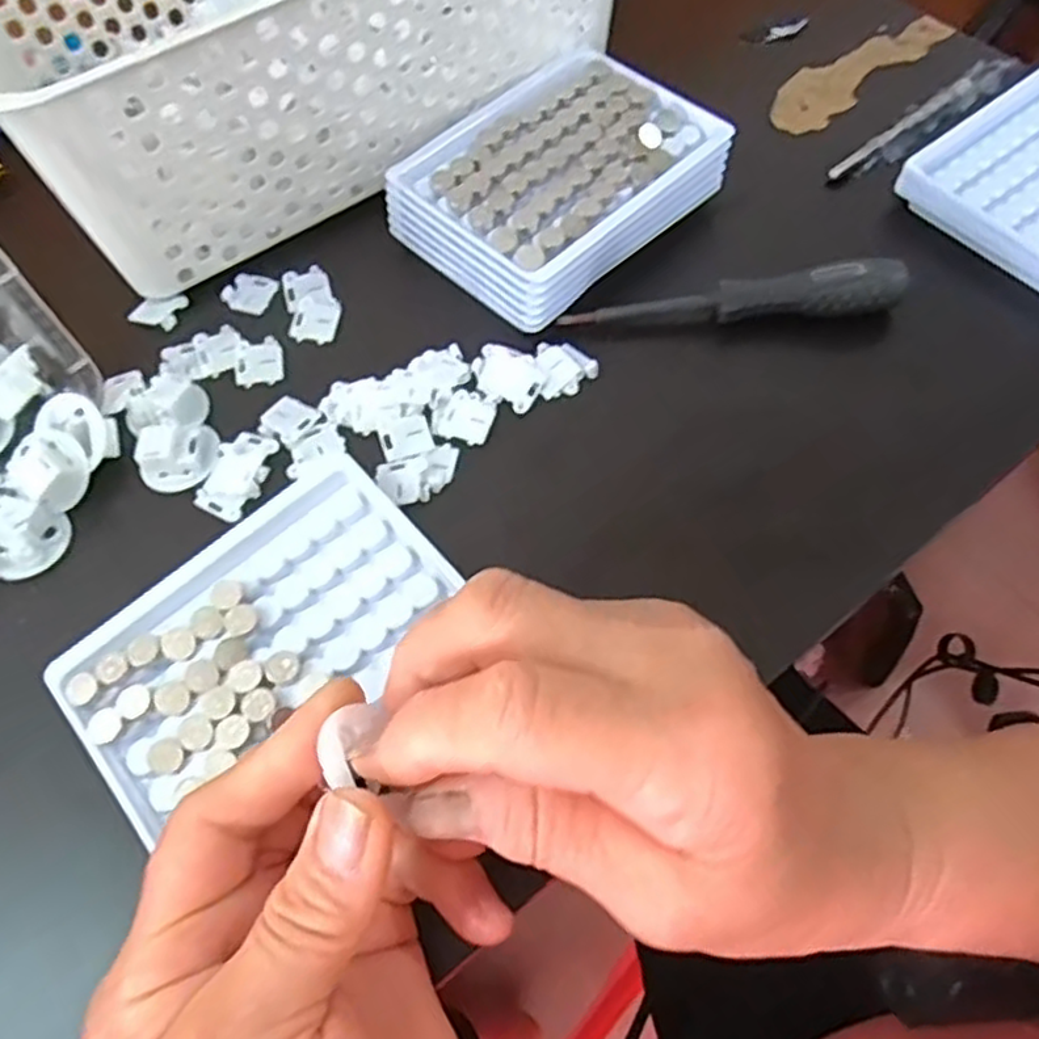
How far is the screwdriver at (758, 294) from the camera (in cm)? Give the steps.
Edge pixels: (560, 317), (908, 281)
Actual span across the view ≈ 14.9 cm
Apparent span = √((908 − 560)² + (317 − 281)²) = 350 px
Focal length ≈ 830 px
Depth = focal length × actual span ÷ apparent span = 830 × 14.9 ÷ 350 = 35.3 cm
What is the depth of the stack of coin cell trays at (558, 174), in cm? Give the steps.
Edge pixels: (439, 271), (671, 90)
Actual span across the view ≈ 13.5 cm
Apparent span = √((671 − 439)² + (271 − 90)²) = 294 px
Depth = focal length × actual span ÷ apparent span = 830 × 13.5 ÷ 294 = 38.1 cm
